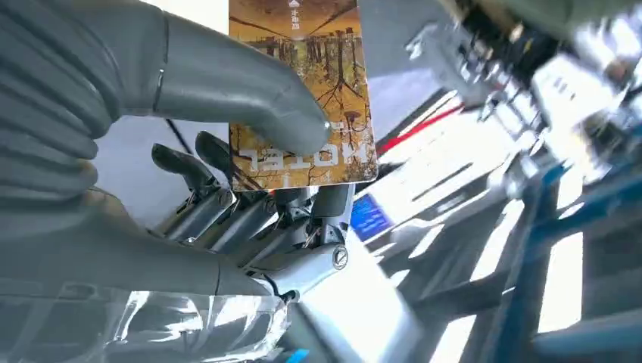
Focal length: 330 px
the point at 603,102 camera distance (m):
1.80
distance from camera to the point at 606,74 (m):
1.82
the point at 614,140 depth (from camera) (m):
1.89
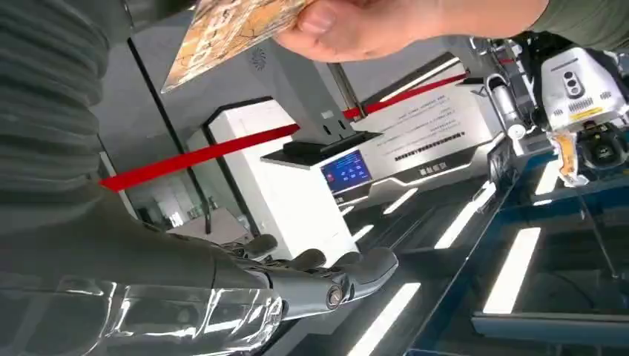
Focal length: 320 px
the point at 299,140 camera distance (m):
1.51
distance from camera to the point at 572,82 (m):
1.67
the point at 318,109 depth (from camera) (m):
1.46
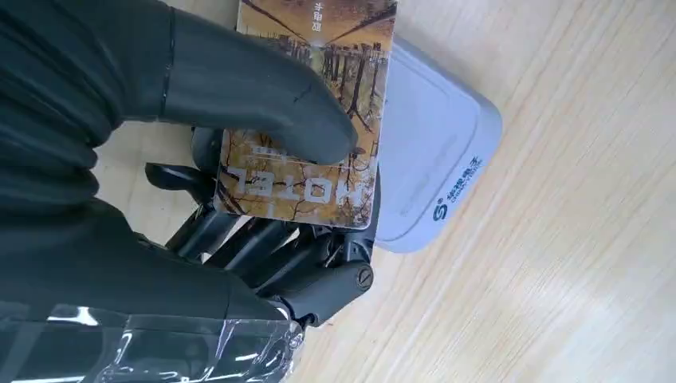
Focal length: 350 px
the point at 535,100 camera distance (m):
0.17
distance from camera to the point at 516,25 (m):
0.16
the point at 395,125 depth (from camera) (m):
0.14
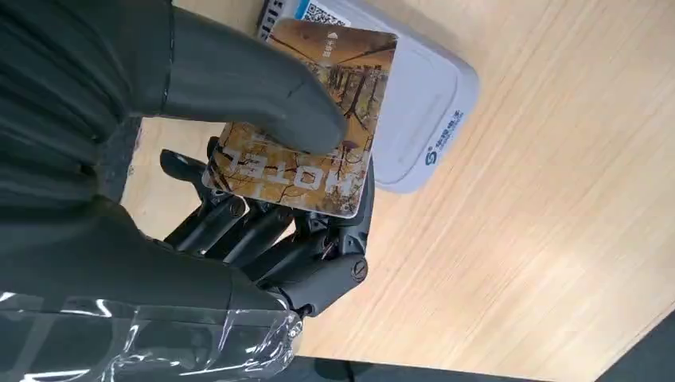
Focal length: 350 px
the grey card sensor at 426,96 camera distance (m):
0.20
distance from camera to the point at 548,103 (m):
0.25
the point at 438,296 depth (from camera) (m):
0.31
